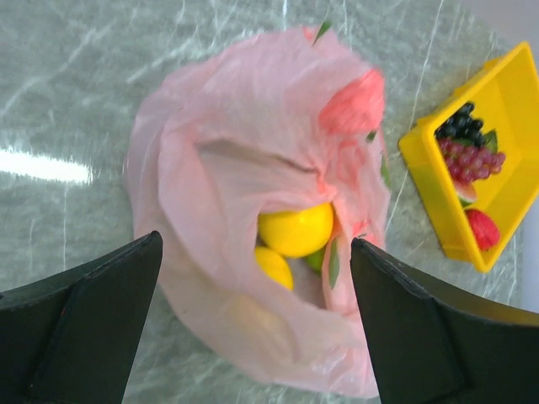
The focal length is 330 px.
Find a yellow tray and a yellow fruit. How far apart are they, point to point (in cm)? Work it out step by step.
Yellow tray: at (504, 90), depth ≈ 64.4 cm
Yellow fruit: at (296, 235), depth ≈ 30.5 cm
Difference in the image plane ≈ 50.7 cm
Depth difference = 64.4 - 30.5 = 33.9 cm
Total distance = √(difference in the image plane² + depth difference²) = √(50.7² + 33.9²) = 61.0 cm
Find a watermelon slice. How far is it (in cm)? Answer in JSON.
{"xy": [466, 193], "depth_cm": 50.5}
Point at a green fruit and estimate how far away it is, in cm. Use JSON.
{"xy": [315, 258], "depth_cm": 34.2}
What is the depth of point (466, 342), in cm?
6.3
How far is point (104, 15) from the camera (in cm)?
29.1
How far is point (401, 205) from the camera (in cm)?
48.6
